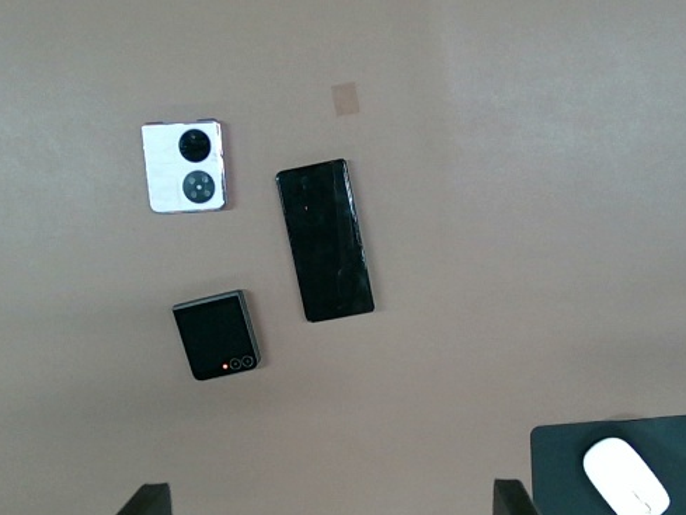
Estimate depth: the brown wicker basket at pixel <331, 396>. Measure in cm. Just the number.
can't see any brown wicker basket
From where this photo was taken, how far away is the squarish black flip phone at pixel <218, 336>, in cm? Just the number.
56.1
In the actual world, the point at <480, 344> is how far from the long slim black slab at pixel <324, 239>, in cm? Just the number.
19.6
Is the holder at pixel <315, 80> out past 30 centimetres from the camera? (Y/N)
no holder in view
